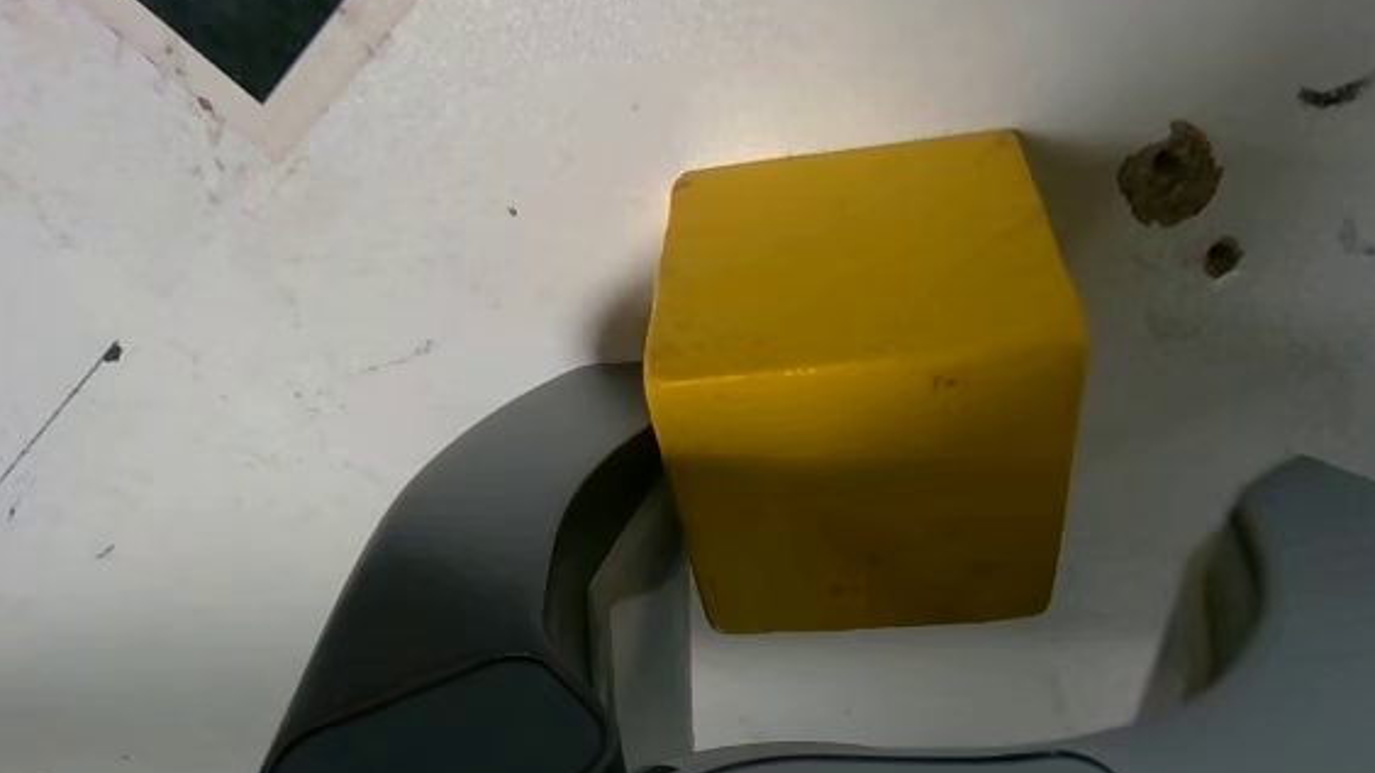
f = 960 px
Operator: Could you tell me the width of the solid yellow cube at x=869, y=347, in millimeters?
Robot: It's about 38 mm across.
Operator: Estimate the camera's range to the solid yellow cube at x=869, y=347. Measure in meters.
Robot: The solid yellow cube at x=869, y=347 sits about 0.084 m away.
